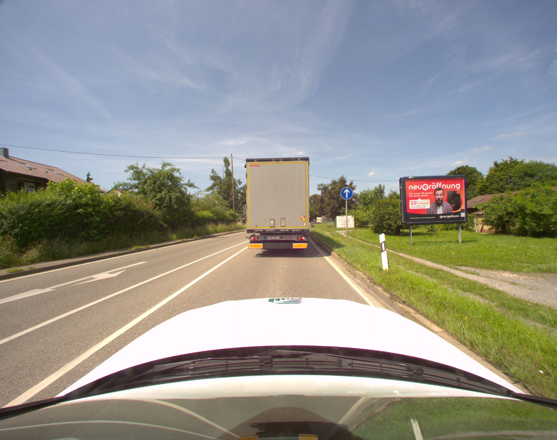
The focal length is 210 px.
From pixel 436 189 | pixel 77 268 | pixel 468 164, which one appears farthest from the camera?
pixel 468 164

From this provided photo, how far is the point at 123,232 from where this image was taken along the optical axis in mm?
11933

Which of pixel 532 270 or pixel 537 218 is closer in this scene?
pixel 532 270

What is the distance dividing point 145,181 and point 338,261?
16119 millimetres

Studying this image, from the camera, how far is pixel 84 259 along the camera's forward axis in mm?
7788

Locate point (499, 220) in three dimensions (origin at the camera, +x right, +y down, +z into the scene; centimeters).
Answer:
(1700, 13, 1629)

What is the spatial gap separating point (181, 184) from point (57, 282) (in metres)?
12.9

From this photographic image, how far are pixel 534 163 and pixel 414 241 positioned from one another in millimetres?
39824

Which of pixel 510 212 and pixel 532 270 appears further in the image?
pixel 510 212

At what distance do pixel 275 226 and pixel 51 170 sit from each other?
127ft

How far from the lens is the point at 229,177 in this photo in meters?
40.1

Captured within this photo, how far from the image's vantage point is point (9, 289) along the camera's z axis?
4.81m

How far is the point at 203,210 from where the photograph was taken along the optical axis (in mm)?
25217

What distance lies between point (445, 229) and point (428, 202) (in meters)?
12.1

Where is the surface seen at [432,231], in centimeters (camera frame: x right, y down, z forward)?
(1509, 123, 2101)

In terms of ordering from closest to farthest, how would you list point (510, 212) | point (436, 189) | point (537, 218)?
point (436, 189) < point (537, 218) < point (510, 212)

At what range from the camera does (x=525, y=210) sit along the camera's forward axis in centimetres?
1318

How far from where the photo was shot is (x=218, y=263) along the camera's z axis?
7.34 m

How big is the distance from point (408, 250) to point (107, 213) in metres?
15.4

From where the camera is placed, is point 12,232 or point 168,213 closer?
point 12,232

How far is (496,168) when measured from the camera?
38989 mm

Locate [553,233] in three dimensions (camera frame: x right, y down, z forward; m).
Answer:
(17.27, 0.95, 13.26)

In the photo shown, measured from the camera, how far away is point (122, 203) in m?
11.6
